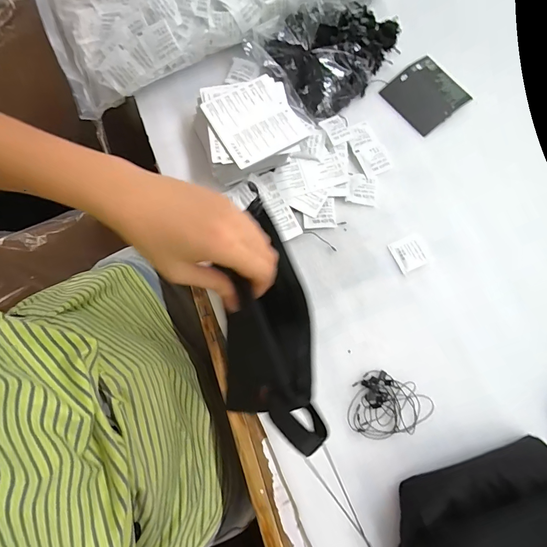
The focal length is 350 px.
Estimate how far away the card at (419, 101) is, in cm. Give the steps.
Edges: (400, 72), (448, 118)
Real size ≈ 8.9 cm
Apparent size = √((448 - 400)² + (118 - 72)²) = 66 px
Distance = focal length × real size / apparent size = 350 × 8.9 / 66 = 47.2 cm
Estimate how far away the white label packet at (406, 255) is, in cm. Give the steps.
Edges: (402, 238), (418, 268)
Real size ≈ 4.2 cm
Apparent size = √((418 - 402)² + (268 - 238)²) = 34 px
Distance = focal length × real size / apparent size = 350 × 4.2 / 34 = 43.2 cm
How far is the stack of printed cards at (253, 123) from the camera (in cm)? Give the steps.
Edges: (212, 167), (314, 125)
Real size ≈ 13.4 cm
Apparent size = √((314 - 212)² + (167 - 125)²) = 110 px
Distance = focal length × real size / apparent size = 350 × 13.4 / 110 = 42.6 cm
